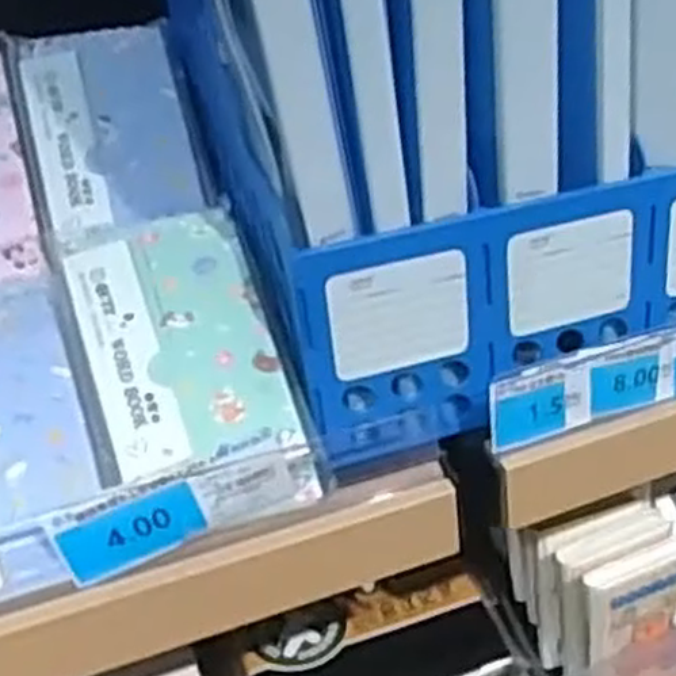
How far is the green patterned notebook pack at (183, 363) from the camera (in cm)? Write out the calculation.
Edges: (148, 223), (215, 462)
True span ≈ 10.8 cm
Span in the image = sqrt((215 - 148)^2 + (462 - 223)^2) = 248 px
Focal length ≈ 1050 px
Distance from the camera = focal length * true span / span in the image = 1050 * 10.8 / 248 = 45.7 cm
